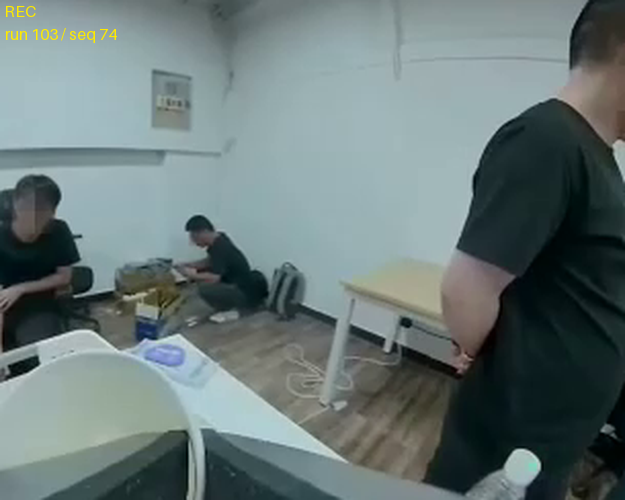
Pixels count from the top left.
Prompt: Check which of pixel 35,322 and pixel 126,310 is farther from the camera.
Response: pixel 126,310

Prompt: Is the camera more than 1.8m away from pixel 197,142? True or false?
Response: true

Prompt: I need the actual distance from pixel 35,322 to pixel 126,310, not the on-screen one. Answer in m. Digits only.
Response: 1.38

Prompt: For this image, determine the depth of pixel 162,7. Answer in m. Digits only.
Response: 2.35

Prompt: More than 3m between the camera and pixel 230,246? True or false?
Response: false

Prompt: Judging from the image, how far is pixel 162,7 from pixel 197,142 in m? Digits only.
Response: 1.39

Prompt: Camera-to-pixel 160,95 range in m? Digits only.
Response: 2.54

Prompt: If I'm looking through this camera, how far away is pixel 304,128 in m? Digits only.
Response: 2.76

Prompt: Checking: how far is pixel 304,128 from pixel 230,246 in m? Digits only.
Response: 1.24

